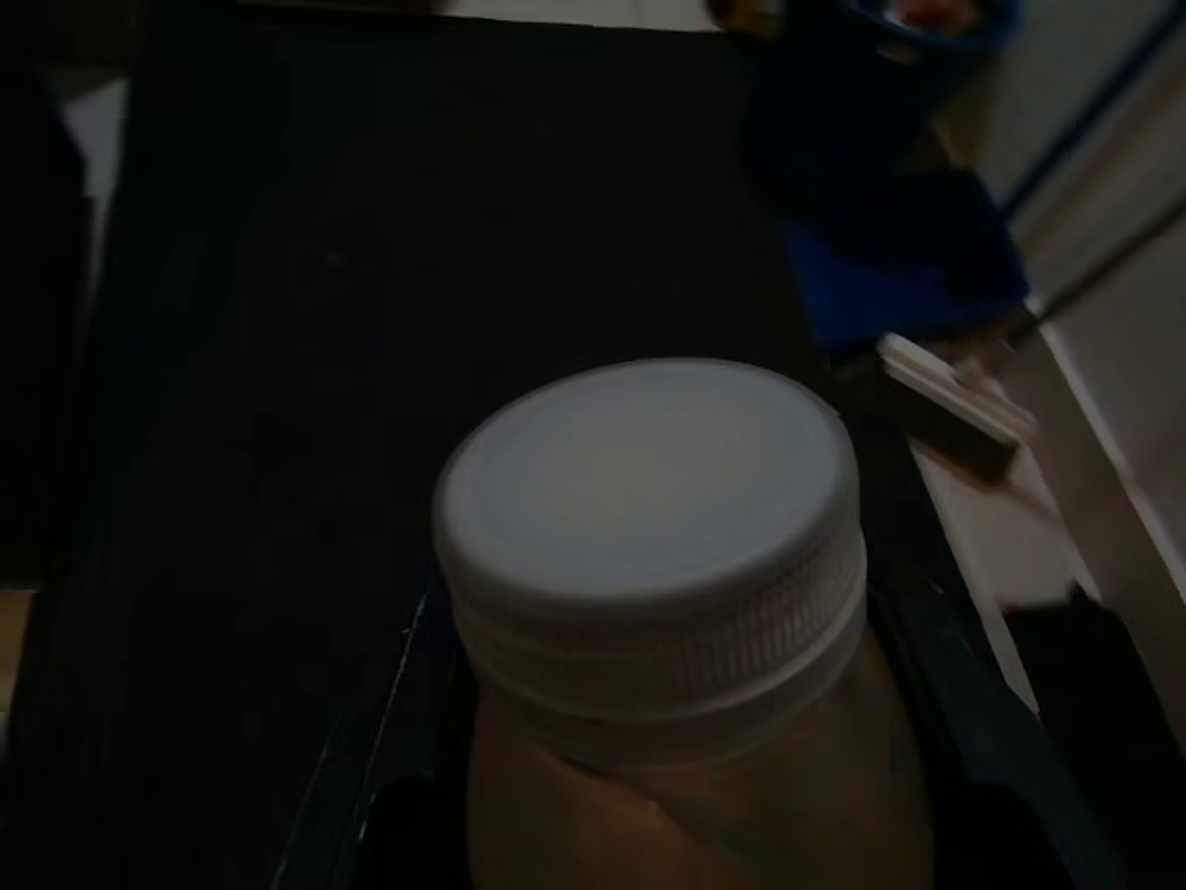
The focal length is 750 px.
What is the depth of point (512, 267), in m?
0.885
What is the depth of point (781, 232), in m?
0.997
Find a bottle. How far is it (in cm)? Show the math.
Position in the image: (693, 727)
Opposite edges: (470, 659), (864, 617)
Span in the image = √((864 − 470)² + (659 − 617)²) = 396 px
True span ≈ 3.5 cm
Depth = focal length × true span / span in the image = 750 × 3.5 / 396 = 6.6 cm
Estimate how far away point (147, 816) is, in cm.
56.0
